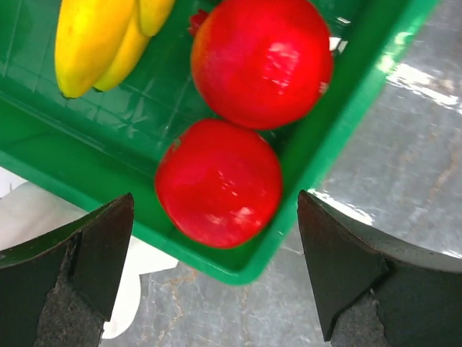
<question>Should the TCP slide left or right to align with the tray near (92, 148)?</question>
<answer>left</answer>
<question>Should the TCP slide left or right to align with the yellow fruit near (98, 5)?</question>
<answer>left</answer>
<question>Estimate the distance between the camera and the yellow fruit near (98, 5). Answer in cm. Just the number.</question>
<answer>15.2</answer>
<question>How much reach is still needed along the approach axis to get level with the tray? Answer in cm. Just the number.</question>
<answer>8.3</answer>
